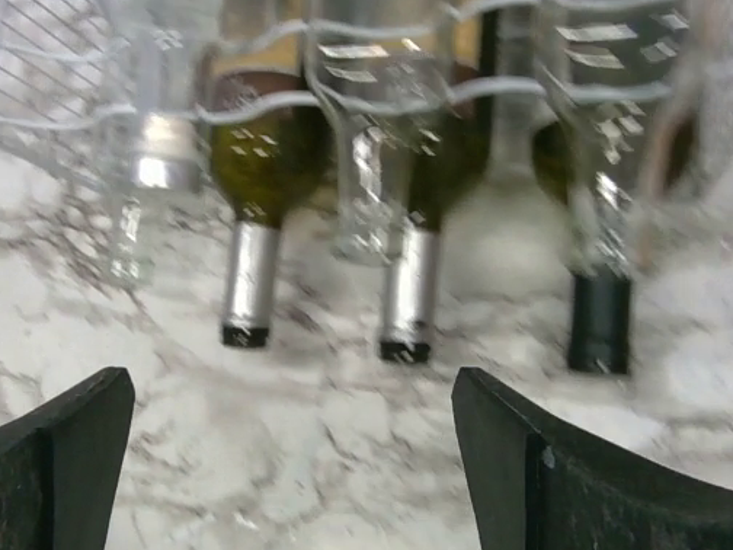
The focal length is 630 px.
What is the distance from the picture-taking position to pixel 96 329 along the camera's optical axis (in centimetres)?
43.1

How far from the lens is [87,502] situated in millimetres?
115

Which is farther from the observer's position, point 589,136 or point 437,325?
point 437,325

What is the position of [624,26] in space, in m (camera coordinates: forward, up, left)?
(0.245, 0.092, -0.095)

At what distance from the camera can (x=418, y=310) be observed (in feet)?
1.045

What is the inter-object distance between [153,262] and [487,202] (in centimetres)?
22.7

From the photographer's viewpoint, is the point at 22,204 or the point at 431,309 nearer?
the point at 431,309

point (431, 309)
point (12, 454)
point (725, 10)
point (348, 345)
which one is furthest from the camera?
point (348, 345)

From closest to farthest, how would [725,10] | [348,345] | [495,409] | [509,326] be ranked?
[495,409] → [725,10] → [509,326] → [348,345]

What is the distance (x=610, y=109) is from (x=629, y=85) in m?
0.011

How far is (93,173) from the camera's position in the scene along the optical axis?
460 millimetres

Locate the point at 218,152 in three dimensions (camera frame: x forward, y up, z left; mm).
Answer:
(351, 69, 83)

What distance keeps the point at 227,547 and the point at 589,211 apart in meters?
0.289

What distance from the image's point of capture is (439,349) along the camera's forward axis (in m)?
0.364

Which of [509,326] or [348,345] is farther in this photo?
[348,345]

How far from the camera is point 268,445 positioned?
14.95 inches

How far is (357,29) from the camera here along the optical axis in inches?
12.04

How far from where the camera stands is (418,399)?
14.21 inches

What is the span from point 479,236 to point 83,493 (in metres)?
0.290

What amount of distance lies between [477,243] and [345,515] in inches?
6.86

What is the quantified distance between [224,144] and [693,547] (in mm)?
324

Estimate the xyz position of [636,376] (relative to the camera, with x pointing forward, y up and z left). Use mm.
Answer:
(333, -52, -138)

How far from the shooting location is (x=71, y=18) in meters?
0.498
